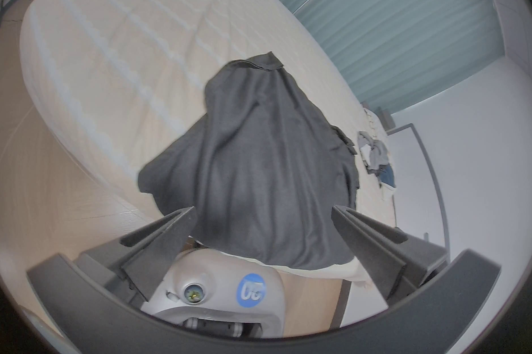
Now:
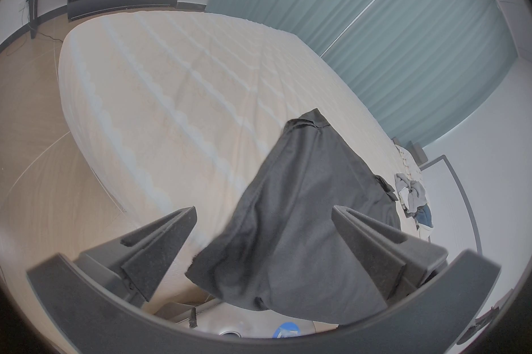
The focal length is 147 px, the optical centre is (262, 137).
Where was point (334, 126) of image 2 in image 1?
[289, 71]
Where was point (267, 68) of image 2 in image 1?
[217, 12]
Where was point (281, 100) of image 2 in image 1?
[225, 39]
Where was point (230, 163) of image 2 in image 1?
[153, 90]
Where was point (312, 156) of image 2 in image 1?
[250, 91]
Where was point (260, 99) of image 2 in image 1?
[199, 37]
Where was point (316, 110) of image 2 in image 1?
[270, 53]
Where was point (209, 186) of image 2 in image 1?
[128, 109]
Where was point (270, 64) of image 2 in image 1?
[221, 9]
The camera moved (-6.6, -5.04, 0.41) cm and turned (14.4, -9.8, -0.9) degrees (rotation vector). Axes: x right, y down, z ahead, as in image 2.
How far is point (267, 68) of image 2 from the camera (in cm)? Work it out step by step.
In image 1: (217, 12)
Lens distortion: too large to triangulate
Depth by eye ≈ 37.7 cm
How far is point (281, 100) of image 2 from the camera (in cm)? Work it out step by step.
In image 1: (225, 39)
Lens distortion: too large to triangulate
Depth by eye ≈ 32.2 cm
